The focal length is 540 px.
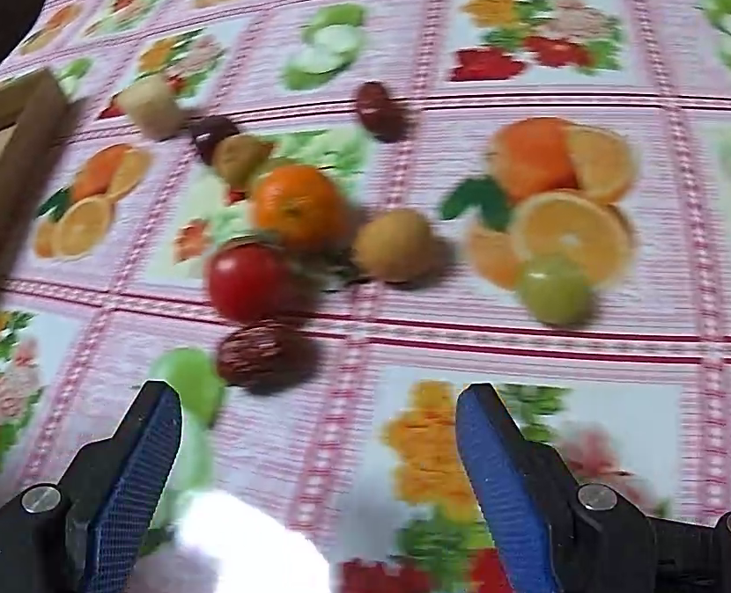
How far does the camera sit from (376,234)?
0.186 m

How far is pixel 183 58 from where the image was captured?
0.338 metres

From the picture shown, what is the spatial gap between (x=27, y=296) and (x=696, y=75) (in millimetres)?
359

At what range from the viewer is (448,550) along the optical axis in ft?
0.467

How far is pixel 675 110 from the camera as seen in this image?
204 mm

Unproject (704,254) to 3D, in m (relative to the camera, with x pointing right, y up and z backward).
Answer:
(0.122, 0.012, -0.168)

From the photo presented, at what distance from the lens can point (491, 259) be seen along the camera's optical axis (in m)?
0.193

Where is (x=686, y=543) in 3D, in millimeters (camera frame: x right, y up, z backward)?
(53, -41, -71)

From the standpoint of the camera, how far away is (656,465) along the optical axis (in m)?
0.138

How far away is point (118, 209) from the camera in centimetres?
26.8

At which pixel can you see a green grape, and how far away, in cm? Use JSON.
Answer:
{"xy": [556, 288], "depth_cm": 16.4}

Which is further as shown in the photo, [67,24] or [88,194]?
[67,24]

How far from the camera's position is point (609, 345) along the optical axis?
16.3 cm

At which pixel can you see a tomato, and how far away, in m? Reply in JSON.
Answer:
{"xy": [247, 281], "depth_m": 0.184}

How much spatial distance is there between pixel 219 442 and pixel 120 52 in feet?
1.160

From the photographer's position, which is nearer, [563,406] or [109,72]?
[563,406]

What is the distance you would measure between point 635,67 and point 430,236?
146 millimetres

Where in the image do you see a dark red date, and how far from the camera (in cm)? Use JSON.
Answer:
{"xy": [262, 353], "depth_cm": 17.8}

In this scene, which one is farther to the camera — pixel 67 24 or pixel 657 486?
pixel 67 24

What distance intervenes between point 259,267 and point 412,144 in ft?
0.315

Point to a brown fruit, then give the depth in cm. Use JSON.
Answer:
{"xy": [394, 244], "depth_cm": 18.4}
